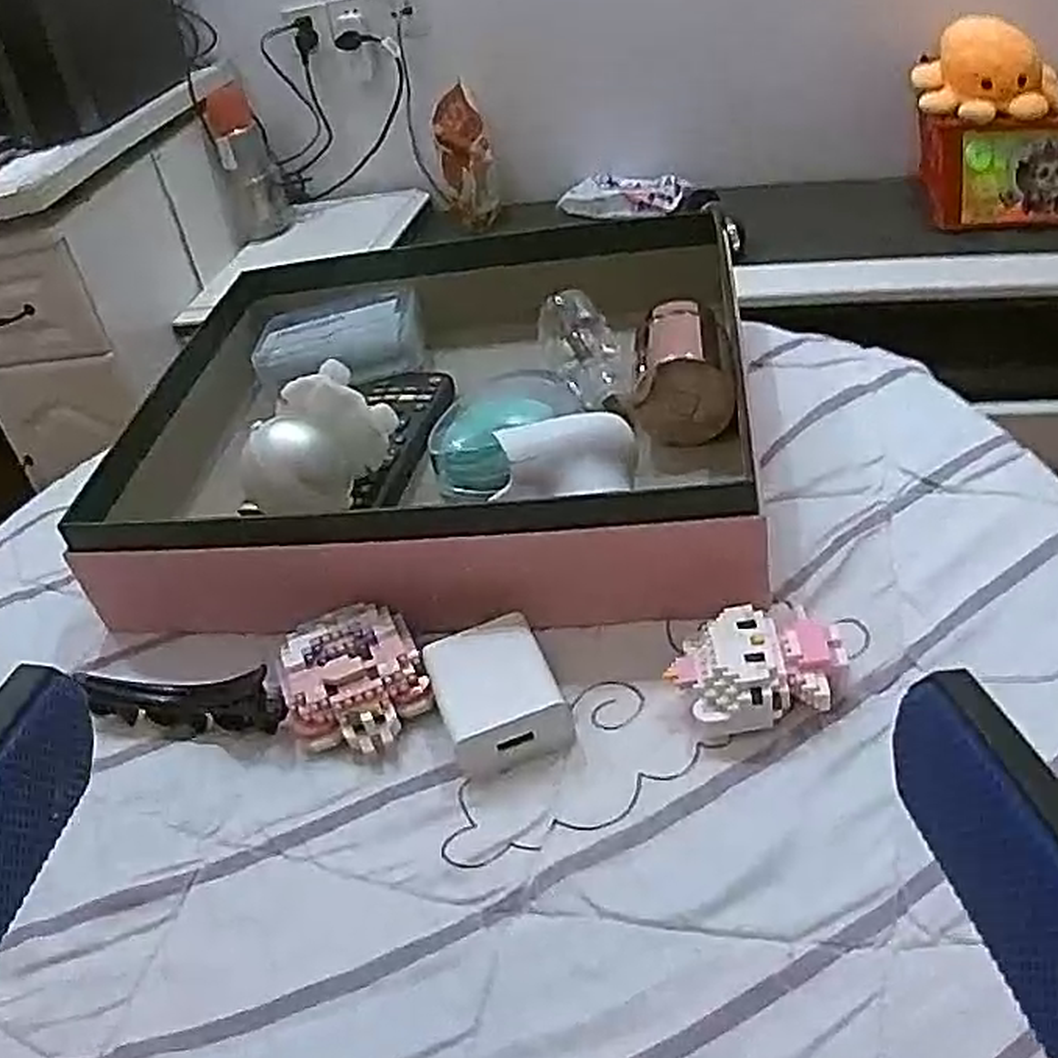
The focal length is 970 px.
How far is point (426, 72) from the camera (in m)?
1.474
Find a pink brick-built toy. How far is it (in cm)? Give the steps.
Location: (351, 671)
Edge pixels: (286, 704), (422, 662)
Apparent size = √((422 - 286)² + (704 - 662)²) = 142 px
Physical size ≈ 5.0 cm
Distance from the camera = focal length × physical size / apparent size = 970 × 5.0 / 142 = 34.2 cm
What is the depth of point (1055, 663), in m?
0.272
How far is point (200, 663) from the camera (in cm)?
37.0
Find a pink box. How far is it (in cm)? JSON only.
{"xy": [161, 545], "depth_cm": 36.3}
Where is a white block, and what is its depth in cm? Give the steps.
Location: (500, 699)
Edge pixels: (441, 714), (553, 676)
Apparent size = √((553 - 441)² + (714 - 676)²) = 118 px
Physical size ≈ 3.9 cm
Distance from the camera = focal length × physical size / apparent size = 970 × 3.9 / 118 = 32.1 cm
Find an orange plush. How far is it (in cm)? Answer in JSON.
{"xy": [985, 66], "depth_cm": 106.2}
